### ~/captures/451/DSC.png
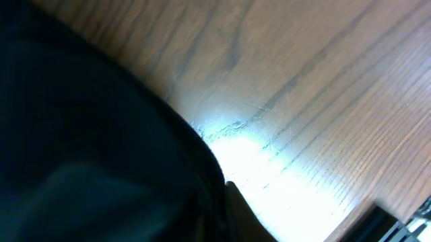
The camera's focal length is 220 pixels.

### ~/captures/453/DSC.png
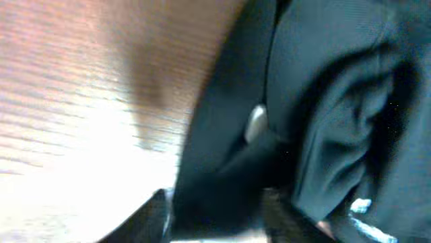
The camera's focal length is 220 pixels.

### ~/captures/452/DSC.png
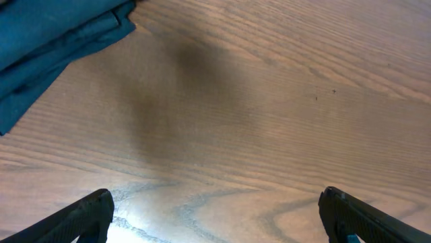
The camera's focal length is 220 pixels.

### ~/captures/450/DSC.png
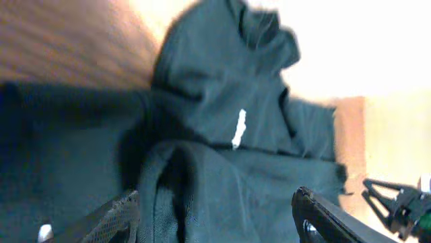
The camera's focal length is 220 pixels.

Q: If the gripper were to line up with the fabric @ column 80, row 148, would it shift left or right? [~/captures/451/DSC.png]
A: left
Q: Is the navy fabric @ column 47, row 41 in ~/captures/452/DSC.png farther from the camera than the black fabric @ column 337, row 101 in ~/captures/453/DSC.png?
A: yes
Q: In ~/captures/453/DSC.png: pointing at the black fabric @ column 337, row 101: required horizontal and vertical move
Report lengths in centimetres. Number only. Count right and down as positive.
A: 8.7, -1.7
